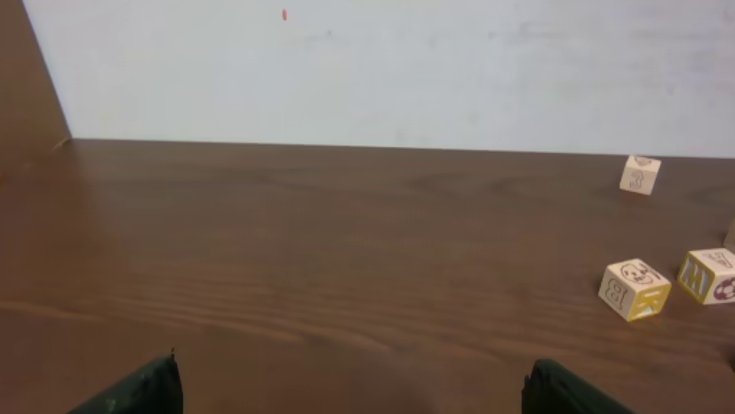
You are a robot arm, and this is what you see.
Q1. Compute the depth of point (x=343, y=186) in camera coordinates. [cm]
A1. 52.7 centimeters.

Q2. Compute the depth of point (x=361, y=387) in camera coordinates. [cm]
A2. 29.1 centimeters.

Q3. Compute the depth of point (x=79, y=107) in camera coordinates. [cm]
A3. 65.8 centimeters.

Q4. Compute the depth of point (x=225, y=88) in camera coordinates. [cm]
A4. 61.0 centimeters.

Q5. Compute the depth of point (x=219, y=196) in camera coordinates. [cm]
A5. 51.5 centimeters.

